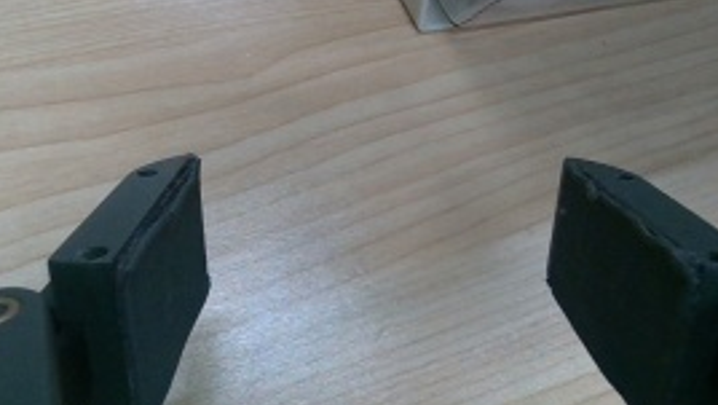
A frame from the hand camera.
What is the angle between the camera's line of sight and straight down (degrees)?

Around 31 deg

